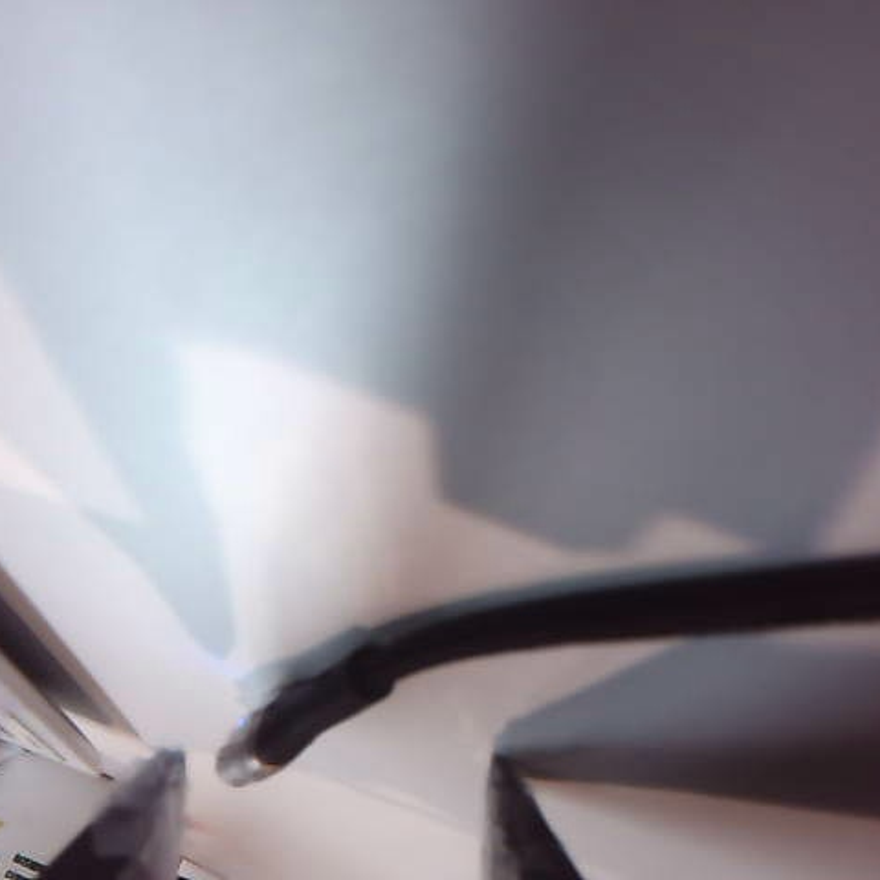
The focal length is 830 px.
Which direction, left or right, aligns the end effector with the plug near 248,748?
Left.

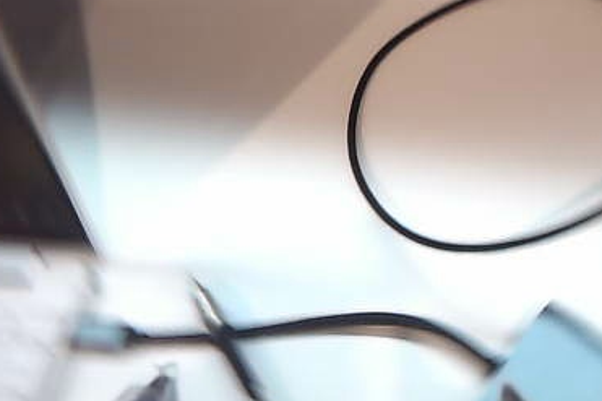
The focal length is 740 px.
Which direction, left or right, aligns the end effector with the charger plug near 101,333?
Left.

